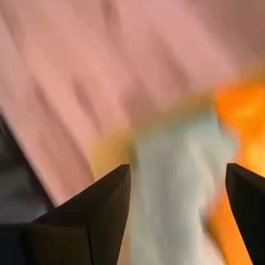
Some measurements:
(1) Which side would I find the orange towel seen at [249, 118] on relative to my fingers, left or right?
Solution: right
(2) Could you estimate how far the pale green towel seen at [172, 184] is from the fingertips of the gripper?
Solution: 17.7 centimetres
(3) remaining TCP advance to the orange towel seen at [249, 118]?
Solution: 13.5 centimetres
